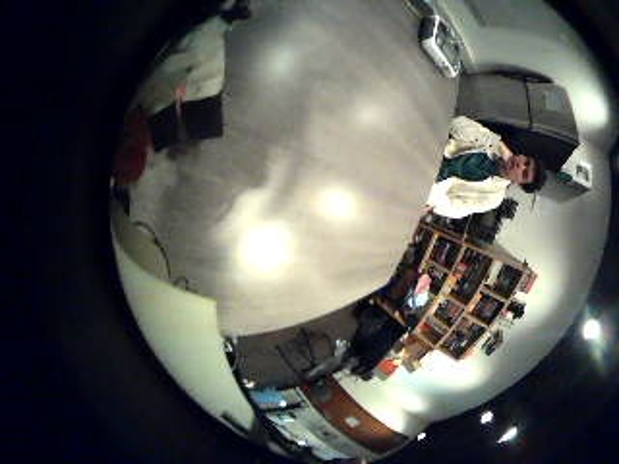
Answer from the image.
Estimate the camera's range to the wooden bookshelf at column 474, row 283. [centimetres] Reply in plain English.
It's 142.0 cm away.
